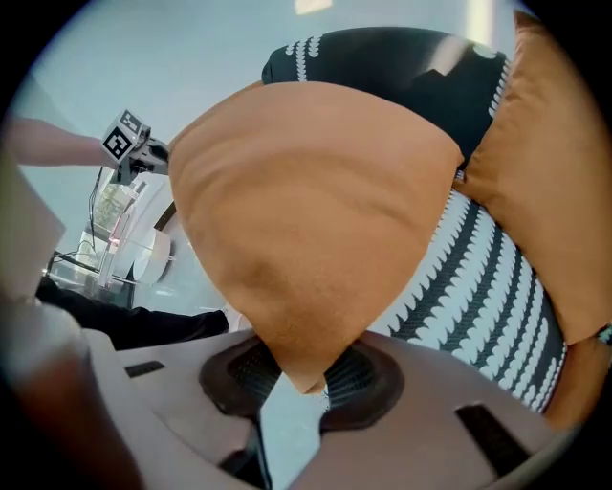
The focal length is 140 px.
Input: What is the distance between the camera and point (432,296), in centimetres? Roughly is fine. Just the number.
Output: 14
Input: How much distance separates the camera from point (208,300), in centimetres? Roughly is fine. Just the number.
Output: 75
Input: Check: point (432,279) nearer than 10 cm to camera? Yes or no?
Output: No.
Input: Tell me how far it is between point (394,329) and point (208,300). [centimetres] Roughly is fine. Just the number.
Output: 94
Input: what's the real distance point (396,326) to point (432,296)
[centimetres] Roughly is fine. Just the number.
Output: 6
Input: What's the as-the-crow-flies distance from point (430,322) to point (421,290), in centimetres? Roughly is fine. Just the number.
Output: 4
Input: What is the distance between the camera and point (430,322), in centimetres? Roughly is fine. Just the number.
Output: 13
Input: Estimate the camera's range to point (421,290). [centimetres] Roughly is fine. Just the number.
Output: 15
